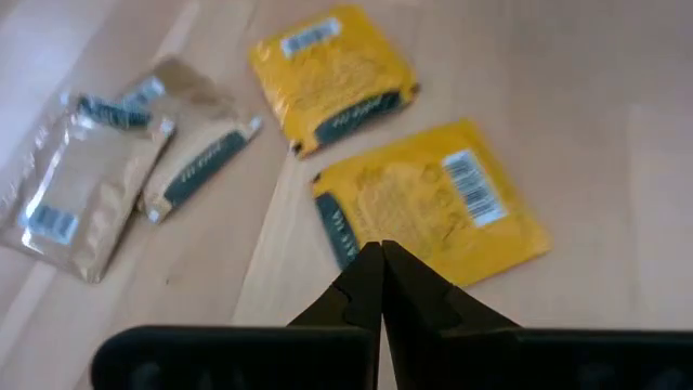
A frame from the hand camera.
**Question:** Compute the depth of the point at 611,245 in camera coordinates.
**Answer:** Maybe 0.126 metres.

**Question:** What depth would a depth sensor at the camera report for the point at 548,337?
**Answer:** Somewhere near 0.035 metres.

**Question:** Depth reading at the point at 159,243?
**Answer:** It's roughly 0.145 metres from the lens.

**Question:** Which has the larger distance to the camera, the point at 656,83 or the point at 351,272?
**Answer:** The point at 656,83 is further away.

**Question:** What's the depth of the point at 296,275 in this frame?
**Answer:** The depth is 0.134 metres.

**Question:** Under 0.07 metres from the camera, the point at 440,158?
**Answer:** no

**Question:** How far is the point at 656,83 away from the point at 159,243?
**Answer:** Straight line: 0.223 metres.

